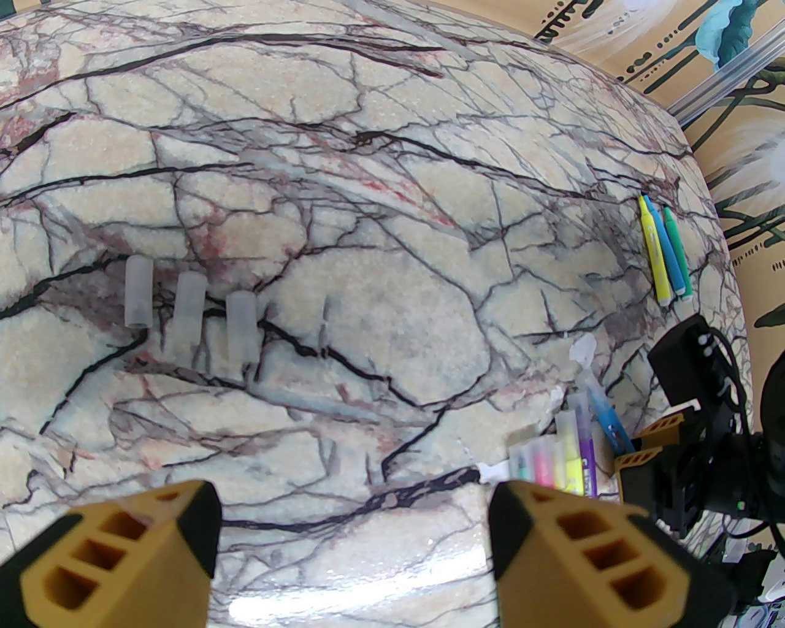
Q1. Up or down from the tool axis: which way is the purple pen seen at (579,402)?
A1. down

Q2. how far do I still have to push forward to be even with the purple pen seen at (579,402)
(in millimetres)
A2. 130

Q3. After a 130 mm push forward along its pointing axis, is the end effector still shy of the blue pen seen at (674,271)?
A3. yes

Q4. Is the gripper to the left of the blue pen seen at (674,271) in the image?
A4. yes

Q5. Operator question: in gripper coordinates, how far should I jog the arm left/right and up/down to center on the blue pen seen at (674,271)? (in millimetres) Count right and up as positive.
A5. 361, -41

